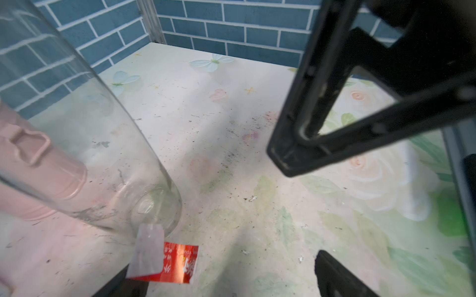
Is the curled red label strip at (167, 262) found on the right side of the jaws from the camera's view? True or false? false
